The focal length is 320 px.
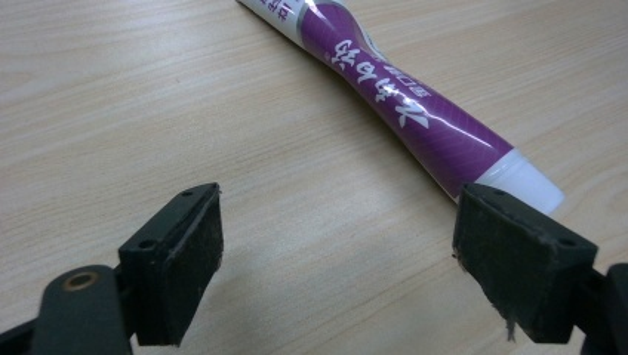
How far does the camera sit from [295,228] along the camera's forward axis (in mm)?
127

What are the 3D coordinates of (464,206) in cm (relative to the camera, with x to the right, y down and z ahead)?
(4.1, 0.8, 8.8)

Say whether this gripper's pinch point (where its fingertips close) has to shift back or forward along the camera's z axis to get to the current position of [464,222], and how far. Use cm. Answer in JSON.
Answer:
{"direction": "back", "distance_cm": 2.5}

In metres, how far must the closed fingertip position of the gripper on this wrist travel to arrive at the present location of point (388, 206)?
0.031

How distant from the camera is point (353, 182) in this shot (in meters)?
0.139

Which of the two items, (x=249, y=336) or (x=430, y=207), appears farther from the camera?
(x=430, y=207)

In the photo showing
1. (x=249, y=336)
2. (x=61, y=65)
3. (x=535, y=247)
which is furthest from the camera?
(x=61, y=65)

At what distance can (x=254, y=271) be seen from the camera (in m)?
0.119

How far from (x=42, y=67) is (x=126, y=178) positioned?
82mm

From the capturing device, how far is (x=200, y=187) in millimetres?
91

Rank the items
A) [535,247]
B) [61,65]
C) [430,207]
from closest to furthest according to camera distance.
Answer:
[535,247] < [430,207] < [61,65]

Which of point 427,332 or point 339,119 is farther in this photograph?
point 339,119

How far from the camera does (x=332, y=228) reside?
129 millimetres

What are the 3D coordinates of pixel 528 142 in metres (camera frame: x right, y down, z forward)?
(0.104, -0.017, 0.156)

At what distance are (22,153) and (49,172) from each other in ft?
0.054

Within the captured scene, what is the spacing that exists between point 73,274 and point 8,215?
9.0 cm

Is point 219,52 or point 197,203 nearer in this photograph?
point 197,203

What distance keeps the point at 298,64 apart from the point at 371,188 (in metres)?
0.080

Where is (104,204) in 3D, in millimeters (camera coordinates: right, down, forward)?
(-83, 11, 126)

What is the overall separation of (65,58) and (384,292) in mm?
187

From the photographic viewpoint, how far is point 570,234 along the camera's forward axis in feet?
0.211

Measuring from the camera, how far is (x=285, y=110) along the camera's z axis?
0.510ft

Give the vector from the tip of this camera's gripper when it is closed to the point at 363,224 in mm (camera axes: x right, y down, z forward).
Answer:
(10, 11, 17)

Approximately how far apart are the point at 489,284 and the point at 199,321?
0.298 feet

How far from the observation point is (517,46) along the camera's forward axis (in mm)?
191

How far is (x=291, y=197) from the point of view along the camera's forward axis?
0.439 feet

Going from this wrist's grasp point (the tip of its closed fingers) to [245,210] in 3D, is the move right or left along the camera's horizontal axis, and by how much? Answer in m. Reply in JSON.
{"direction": "left", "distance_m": 0.037}
